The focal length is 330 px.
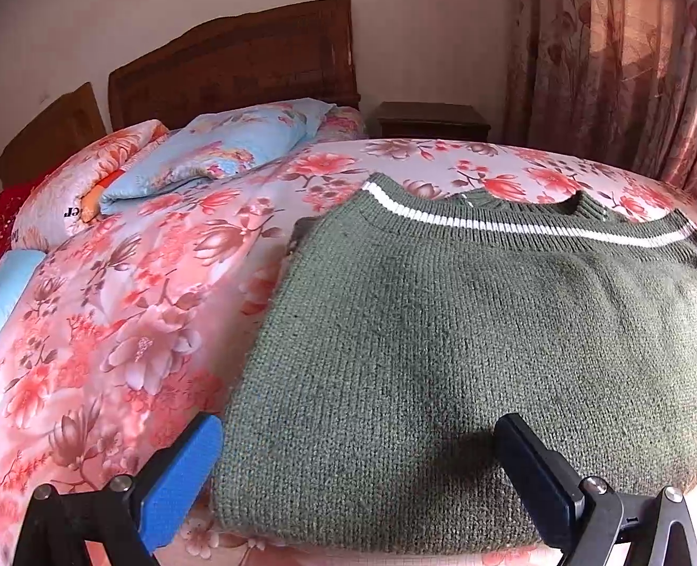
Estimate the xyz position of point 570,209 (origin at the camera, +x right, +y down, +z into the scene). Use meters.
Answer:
(0.209, -0.077, 0.253)

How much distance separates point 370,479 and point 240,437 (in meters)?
0.054

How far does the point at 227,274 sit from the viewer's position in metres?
0.242

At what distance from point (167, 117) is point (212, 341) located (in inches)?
73.35

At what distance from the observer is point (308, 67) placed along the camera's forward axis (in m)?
1.305

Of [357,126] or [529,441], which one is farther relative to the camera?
[357,126]

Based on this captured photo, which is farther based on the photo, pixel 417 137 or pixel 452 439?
pixel 417 137

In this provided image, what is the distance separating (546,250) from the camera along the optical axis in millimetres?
198

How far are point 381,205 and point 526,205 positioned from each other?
14.9 centimetres

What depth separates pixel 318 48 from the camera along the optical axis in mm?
1243

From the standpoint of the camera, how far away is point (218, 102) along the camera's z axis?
141.5 centimetres

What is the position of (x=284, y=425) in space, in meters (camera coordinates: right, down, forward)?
(-0.026, 0.056, 0.119)

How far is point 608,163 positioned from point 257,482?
3.275 feet

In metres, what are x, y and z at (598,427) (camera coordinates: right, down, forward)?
(0.107, 0.058, 0.097)

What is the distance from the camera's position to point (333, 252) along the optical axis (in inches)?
7.70

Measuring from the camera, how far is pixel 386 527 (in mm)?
89

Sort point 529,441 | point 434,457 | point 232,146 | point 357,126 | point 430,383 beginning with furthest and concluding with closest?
point 357,126 → point 232,146 → point 430,383 → point 434,457 → point 529,441

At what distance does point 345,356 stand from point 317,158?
0.319 meters

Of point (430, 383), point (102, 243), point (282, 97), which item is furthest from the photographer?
point (282, 97)

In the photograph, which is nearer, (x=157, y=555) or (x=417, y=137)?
(x=157, y=555)

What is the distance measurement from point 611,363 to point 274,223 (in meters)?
0.276

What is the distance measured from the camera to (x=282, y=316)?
0.523 feet

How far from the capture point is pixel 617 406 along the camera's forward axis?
0.332 ft
